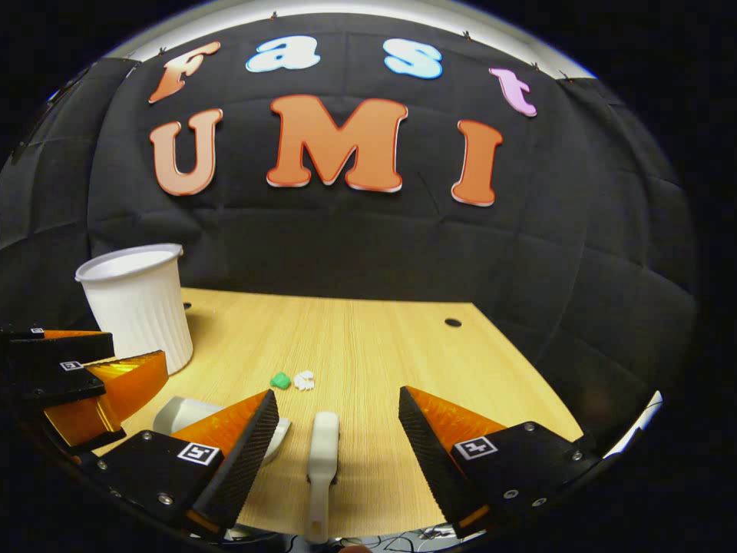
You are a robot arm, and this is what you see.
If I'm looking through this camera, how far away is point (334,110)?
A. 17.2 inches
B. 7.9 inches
A.
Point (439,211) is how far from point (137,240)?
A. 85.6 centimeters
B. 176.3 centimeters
A.
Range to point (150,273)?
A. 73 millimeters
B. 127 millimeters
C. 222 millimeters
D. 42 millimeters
C.
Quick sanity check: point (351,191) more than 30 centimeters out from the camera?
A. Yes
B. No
A.
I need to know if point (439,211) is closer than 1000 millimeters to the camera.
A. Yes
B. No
A.
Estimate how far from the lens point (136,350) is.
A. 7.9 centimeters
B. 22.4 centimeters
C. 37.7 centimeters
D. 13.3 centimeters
B.
